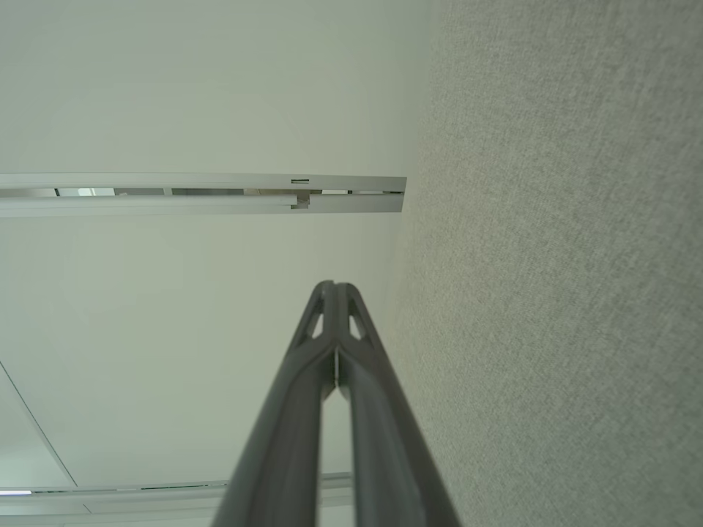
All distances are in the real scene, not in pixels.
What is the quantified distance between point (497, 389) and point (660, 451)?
10.1cm

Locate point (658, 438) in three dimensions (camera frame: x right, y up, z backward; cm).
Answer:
(11.1, -6.3, -13.4)

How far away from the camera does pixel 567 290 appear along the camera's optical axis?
174 millimetres

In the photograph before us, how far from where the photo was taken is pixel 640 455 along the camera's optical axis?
14.1cm

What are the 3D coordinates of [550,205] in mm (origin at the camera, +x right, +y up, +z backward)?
(98, 29, -185)

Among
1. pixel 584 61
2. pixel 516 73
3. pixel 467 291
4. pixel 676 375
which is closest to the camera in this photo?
pixel 676 375

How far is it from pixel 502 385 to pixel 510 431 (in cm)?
2.6

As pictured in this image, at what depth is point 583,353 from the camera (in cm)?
16.6

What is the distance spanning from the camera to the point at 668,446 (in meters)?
0.131

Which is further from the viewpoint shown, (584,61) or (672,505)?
(584,61)

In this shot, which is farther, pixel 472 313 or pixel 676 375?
pixel 472 313

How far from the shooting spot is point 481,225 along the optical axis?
249mm

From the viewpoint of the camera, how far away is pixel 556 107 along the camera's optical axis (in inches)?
7.09

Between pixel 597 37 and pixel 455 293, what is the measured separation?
178 millimetres

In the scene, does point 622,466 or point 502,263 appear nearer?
point 622,466

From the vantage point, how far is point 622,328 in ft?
0.484

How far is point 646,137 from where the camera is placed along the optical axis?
0.444 ft

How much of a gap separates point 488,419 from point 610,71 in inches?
7.96

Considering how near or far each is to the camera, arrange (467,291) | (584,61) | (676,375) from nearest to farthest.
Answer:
(676,375), (584,61), (467,291)

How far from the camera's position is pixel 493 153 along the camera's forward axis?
23.4cm

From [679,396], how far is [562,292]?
6.1 cm

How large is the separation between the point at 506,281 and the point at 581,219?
64 millimetres

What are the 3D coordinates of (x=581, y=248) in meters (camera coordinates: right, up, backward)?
(0.101, 0.007, -0.166)
